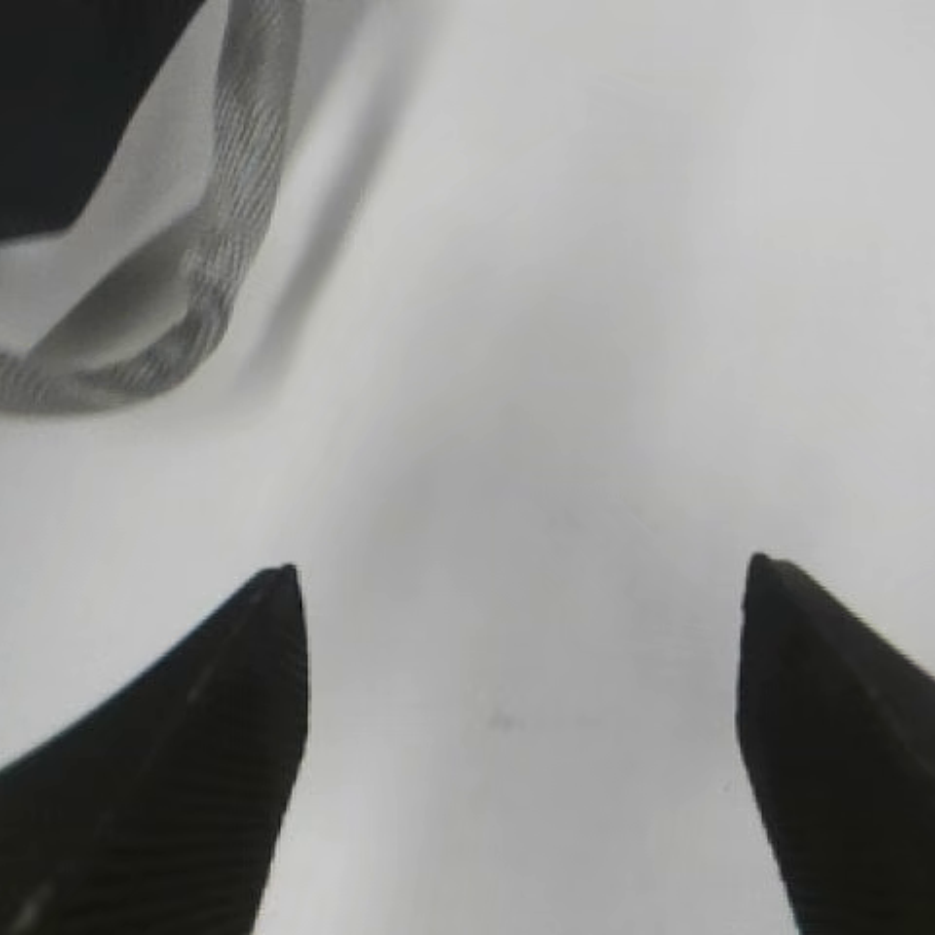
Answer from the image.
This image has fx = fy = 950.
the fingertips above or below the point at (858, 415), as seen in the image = below
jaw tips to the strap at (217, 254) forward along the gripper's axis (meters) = 0.21
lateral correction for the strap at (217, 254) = left
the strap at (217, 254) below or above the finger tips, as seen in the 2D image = above
